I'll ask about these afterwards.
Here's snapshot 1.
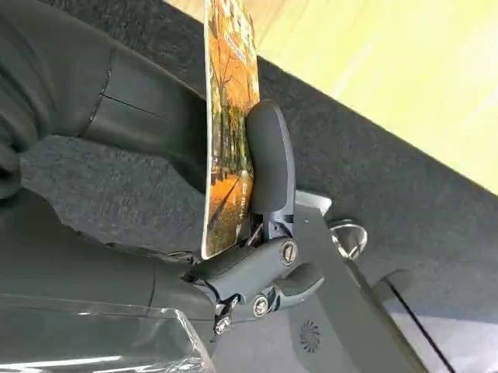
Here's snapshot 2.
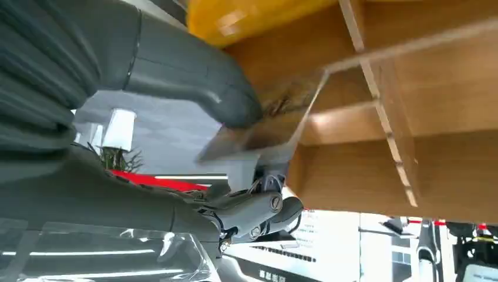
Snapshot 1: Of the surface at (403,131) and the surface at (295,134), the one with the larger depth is the surface at (295,134).
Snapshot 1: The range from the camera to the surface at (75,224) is 117 cm.
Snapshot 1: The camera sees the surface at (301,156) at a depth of 126 cm.
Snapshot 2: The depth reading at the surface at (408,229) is 347 cm.
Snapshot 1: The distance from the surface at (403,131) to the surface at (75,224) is 115 cm.
